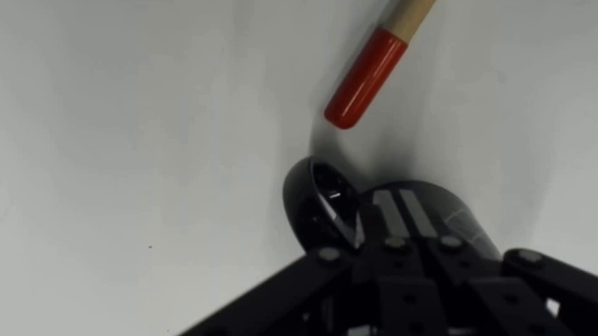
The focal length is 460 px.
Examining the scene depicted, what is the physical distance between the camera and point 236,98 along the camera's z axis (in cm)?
23.4

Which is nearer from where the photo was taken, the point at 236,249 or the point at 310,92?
the point at 310,92

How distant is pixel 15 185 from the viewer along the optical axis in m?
0.261

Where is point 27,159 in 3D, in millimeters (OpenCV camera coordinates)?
(-148, -4, 256)

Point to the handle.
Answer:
(304,208)

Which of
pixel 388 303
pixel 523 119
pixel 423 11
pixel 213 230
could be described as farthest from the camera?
pixel 213 230

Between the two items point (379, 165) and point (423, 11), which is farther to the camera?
point (379, 165)

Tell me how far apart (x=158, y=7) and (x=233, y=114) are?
0.062 meters

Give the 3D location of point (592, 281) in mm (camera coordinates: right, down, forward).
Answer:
(73, 28, 112)

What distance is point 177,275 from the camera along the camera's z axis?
0.269 m

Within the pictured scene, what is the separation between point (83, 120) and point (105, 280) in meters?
0.096

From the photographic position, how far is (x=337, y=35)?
0.721ft

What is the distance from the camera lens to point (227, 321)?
0.094m

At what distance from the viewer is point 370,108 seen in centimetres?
22.9

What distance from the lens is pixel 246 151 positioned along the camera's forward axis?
242 mm

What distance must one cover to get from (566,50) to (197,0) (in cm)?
17.5

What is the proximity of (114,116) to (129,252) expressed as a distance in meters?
0.080

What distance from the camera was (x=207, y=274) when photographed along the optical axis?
26.7cm
